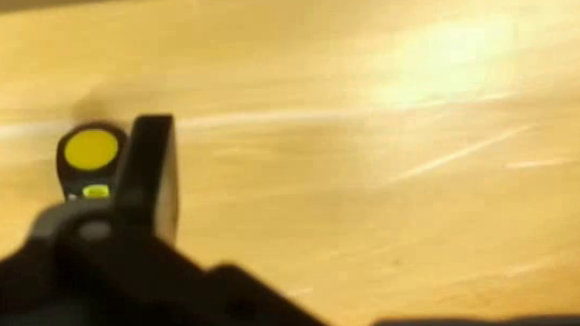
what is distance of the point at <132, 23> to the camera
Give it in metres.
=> 0.340 meters
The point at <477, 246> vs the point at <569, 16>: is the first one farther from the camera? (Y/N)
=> Y
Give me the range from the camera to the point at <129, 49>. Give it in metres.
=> 0.346 meters
